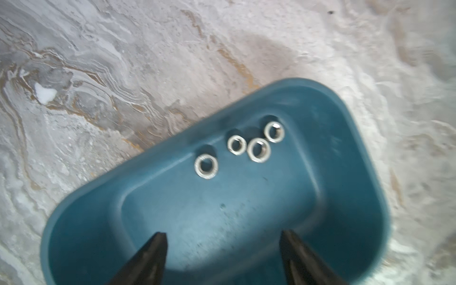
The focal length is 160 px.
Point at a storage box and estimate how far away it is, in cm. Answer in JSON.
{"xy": [345, 172], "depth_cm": 14.5}
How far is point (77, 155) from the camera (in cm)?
16.8
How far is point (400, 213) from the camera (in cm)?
19.6
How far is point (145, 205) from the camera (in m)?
0.171
